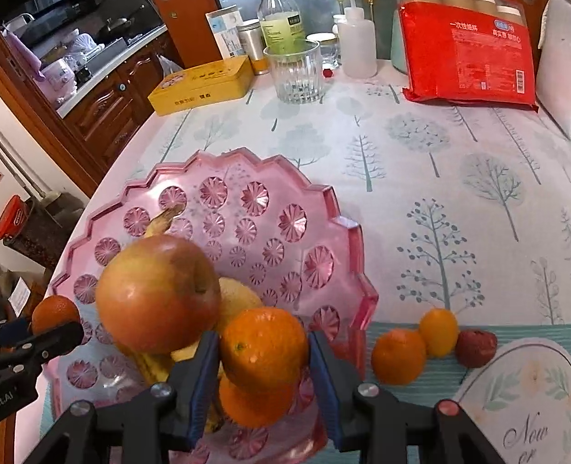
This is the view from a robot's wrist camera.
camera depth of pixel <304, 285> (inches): 7.6
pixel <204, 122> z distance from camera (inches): 16.1
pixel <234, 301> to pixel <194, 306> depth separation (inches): 1.7
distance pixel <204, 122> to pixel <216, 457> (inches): 17.1
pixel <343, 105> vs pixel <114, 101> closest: pixel <343, 105>
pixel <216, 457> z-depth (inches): 4.7
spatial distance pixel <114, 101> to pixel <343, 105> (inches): 50.5
